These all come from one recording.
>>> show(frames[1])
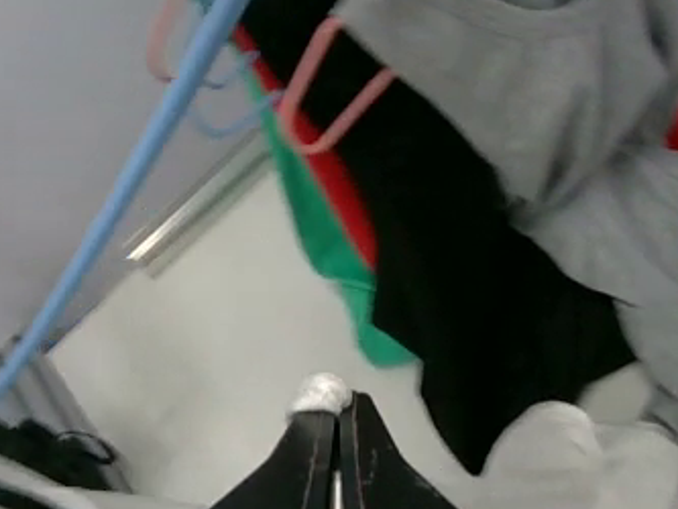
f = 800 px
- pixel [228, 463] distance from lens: 65.5 cm
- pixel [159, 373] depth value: 76.5 cm
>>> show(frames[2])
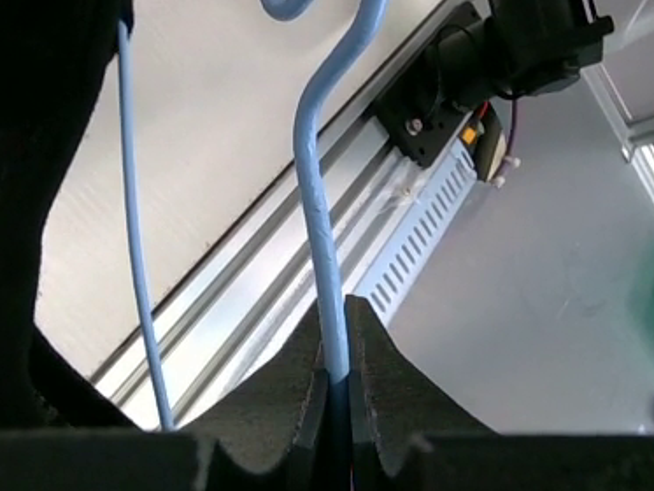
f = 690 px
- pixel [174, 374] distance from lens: 37.3 cm
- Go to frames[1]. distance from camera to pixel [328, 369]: 67.2 cm
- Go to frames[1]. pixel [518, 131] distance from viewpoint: 46.1 cm
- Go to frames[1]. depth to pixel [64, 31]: 79.1 cm
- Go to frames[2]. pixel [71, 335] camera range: 34.3 cm
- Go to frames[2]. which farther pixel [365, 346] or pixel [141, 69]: pixel [141, 69]
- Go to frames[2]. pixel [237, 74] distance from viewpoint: 44.5 cm
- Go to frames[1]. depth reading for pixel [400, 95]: 42.3 cm
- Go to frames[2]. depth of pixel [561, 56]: 48.7 cm
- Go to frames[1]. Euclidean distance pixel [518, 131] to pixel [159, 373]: 45.1 cm
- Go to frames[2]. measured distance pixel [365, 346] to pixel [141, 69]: 33.2 cm
